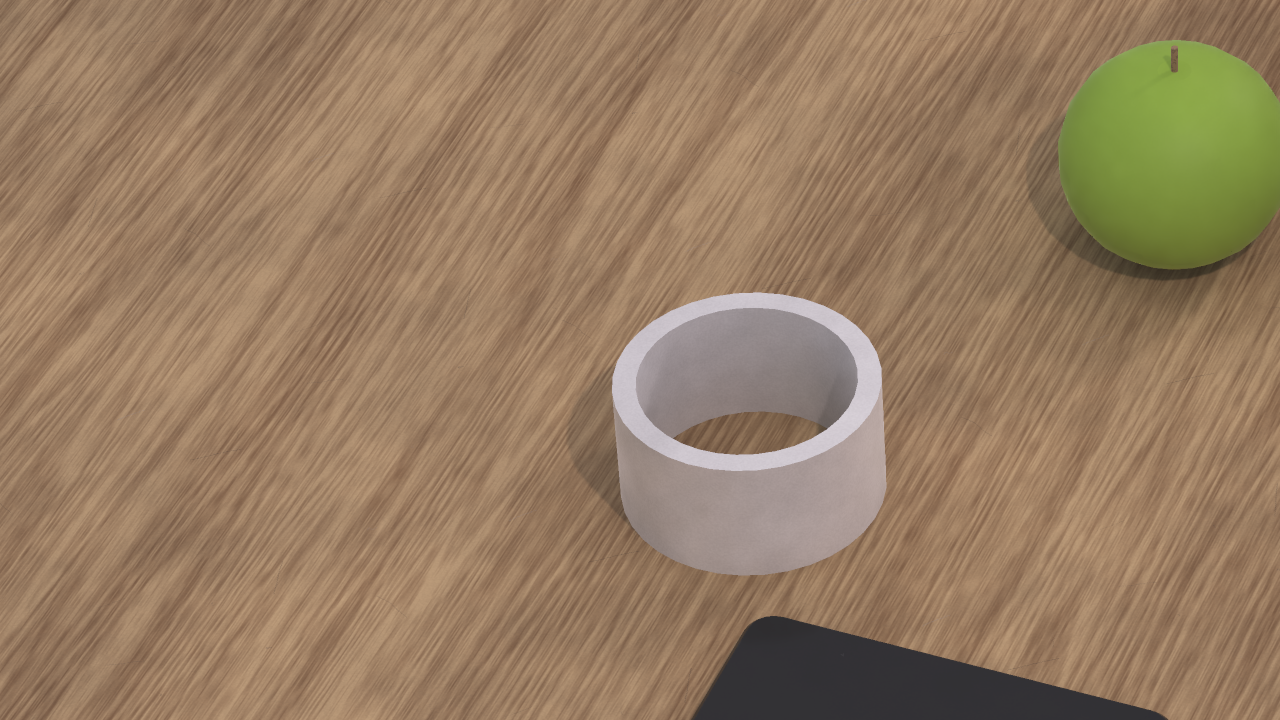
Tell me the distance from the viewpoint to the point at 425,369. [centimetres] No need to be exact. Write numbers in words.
two hundred eight centimetres

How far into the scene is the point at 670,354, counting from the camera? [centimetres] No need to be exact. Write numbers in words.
two hundred two centimetres

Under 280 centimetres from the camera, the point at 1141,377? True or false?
true

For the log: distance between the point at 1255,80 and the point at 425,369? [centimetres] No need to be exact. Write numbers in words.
thirty-one centimetres

